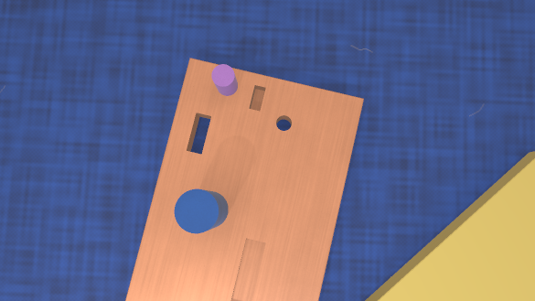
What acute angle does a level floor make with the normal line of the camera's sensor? 83 deg
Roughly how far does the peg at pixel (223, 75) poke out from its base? 1 inch
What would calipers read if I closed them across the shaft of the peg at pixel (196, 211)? 1 inch
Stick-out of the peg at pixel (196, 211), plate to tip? 2 inches
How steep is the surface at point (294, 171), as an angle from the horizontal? 0 deg
